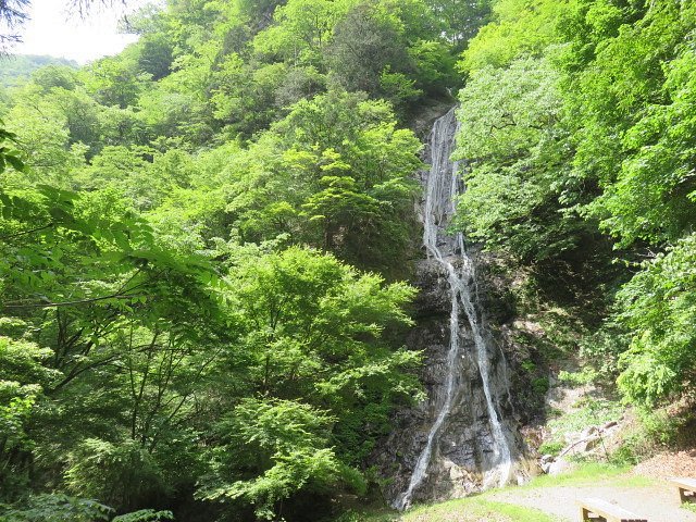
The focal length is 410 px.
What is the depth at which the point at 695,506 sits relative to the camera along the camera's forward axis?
244 inches

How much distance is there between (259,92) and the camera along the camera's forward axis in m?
24.3

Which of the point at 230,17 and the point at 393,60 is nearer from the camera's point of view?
the point at 393,60

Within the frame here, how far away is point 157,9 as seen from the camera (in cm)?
3919

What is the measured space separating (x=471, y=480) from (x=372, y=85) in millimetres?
20585

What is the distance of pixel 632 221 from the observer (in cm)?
863

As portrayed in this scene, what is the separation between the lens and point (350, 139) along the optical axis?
15320 millimetres

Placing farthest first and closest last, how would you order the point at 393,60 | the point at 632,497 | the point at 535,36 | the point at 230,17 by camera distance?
the point at 230,17 > the point at 393,60 > the point at 535,36 > the point at 632,497

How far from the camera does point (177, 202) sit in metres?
15.1

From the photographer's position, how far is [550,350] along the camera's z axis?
1299 cm

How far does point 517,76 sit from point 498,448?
1214cm

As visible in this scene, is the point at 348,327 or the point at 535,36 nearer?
the point at 348,327

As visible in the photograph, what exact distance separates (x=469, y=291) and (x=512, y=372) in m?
3.67

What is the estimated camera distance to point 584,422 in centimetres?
975

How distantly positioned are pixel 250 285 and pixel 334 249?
21.1 ft

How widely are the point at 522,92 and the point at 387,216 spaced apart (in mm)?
6158

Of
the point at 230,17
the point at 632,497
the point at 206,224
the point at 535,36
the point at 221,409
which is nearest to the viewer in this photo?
the point at 632,497

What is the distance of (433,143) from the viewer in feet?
76.4

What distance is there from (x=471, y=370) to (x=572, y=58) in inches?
368

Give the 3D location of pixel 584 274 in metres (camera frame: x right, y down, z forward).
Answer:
(8.69, 0.50, 15.21)

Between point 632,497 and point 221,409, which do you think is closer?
point 632,497

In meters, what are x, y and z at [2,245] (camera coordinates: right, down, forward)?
(-1.73, -0.08, 2.07)

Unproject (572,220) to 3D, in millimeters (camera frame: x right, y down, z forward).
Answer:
(7819, -1420, 14422)
